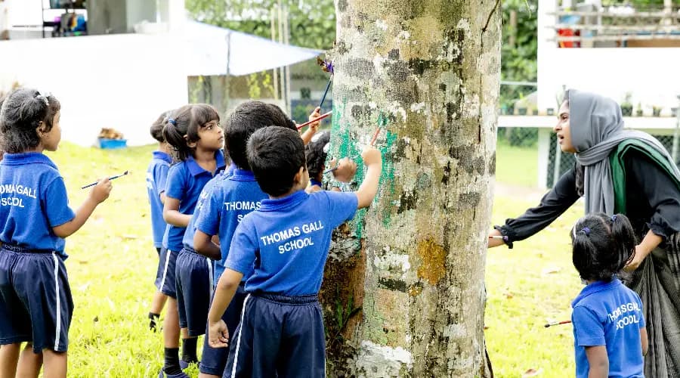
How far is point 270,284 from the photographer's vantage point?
9.89 feet

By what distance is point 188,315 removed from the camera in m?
4.11

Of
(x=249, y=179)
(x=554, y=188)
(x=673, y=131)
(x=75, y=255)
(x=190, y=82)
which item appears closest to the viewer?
(x=249, y=179)

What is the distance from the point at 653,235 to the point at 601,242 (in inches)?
21.6

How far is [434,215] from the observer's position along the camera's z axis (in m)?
3.22

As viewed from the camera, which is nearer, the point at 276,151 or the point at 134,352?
the point at 276,151

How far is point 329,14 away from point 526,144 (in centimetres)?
781

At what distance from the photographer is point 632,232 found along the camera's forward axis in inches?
129

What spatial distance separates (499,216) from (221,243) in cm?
612

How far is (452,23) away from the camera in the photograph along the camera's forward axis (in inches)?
124

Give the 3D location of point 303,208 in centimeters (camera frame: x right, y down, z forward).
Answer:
(-14, 7, 299)

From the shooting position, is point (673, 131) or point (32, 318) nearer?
point (32, 318)

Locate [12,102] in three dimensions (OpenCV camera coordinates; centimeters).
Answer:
(-152, -40, 368)

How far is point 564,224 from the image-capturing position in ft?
30.1

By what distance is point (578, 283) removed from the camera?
686 centimetres

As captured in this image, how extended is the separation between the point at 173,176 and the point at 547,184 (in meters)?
8.55

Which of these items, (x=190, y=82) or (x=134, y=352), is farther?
(x=190, y=82)

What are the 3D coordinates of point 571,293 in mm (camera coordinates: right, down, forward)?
(1931, 873, 6594)

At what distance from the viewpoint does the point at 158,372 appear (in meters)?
4.67

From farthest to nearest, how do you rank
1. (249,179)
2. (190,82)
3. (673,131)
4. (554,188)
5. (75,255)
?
1. (190,82)
2. (673,131)
3. (75,255)
4. (554,188)
5. (249,179)

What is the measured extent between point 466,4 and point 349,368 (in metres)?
1.61

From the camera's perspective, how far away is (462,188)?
3240mm

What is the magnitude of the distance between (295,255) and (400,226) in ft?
1.62
